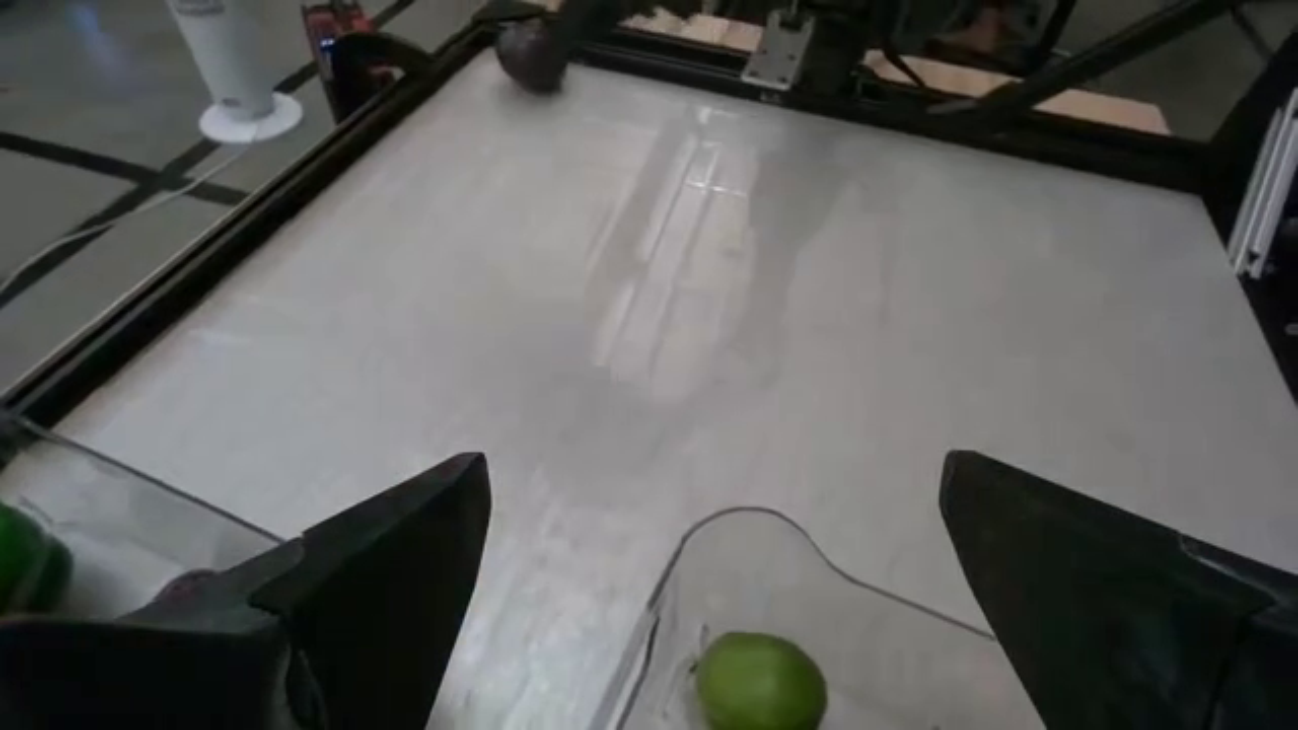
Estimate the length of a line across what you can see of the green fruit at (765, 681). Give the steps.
True span ≈ 5.1 cm
Endpoints: (696, 681), (824, 681)
Span in pixels = 824 - 696 = 128 px
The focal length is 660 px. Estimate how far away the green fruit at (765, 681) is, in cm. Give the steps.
Distance from the camera = focal length * true span / span in pixels = 660 * 5.1 / 128 = 26.3 cm
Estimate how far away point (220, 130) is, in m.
2.000
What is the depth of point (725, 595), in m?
0.329
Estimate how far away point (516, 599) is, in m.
0.319
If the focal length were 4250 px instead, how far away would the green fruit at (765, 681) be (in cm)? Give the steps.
Distance from the camera = focal length * true span / span in pixels = 4250 * 5.1 / 128 = 169.3 cm
